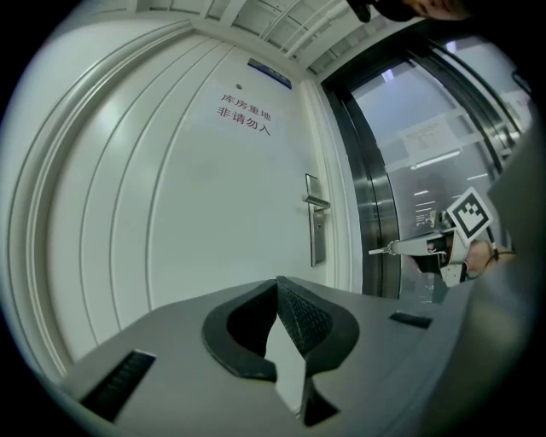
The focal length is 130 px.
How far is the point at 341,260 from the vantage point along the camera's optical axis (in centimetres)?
44.5

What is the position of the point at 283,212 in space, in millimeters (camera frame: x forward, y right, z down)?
(376, 23, -11)

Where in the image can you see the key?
(380, 251)

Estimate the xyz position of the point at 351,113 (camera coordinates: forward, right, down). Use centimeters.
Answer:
(83.7, 65.9, -90.0)

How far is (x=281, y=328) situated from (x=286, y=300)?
317 mm

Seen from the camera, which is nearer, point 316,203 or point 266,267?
point 266,267

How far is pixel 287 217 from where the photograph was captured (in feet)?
1.255

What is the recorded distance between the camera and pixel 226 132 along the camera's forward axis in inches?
12.17

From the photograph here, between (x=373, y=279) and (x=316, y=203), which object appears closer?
(x=316, y=203)

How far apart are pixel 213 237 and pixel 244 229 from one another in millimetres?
73

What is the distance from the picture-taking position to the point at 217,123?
0.968ft

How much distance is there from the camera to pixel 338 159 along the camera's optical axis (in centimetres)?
56.2

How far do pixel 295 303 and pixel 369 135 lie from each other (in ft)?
3.776

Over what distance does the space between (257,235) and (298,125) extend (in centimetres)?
54.4

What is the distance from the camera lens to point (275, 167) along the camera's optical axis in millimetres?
392

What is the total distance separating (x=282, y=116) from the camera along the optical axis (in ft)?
1.549

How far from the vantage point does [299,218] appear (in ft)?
1.348

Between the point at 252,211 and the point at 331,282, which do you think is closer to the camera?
the point at 252,211
